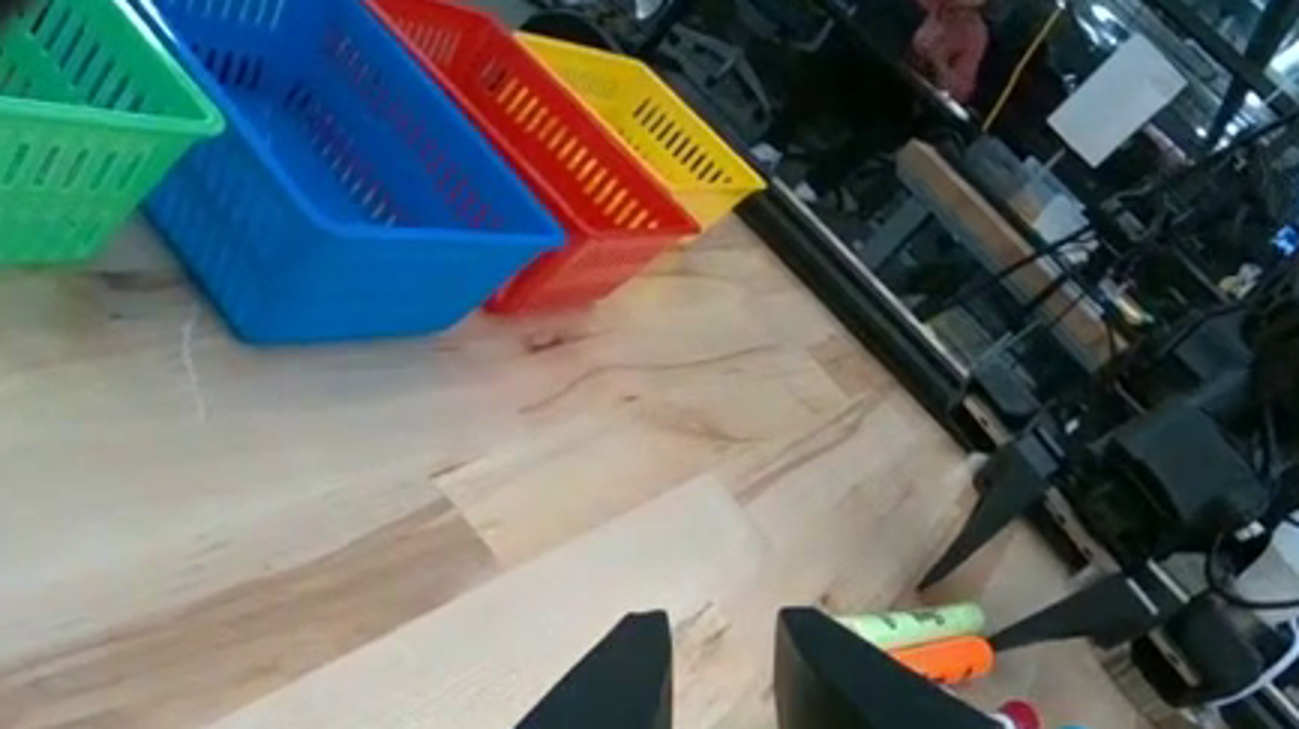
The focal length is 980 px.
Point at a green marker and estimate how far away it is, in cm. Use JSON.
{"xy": [946, 625], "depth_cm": 42.1}
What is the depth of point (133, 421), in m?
0.240
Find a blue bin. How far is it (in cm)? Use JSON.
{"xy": [358, 250], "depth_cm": 26.1}
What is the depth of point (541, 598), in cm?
29.4
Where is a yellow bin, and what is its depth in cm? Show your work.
Location: (613, 79)
Endpoints: (576, 45), (733, 202)
Span in pixels = √((733 − 576)² + (202 − 45)²) = 222 px
Actual span ≈ 12.6 cm
Depth = focal length × actual span / span in pixels = 980 × 12.6 / 222 = 55.6 cm
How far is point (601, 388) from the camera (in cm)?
40.7
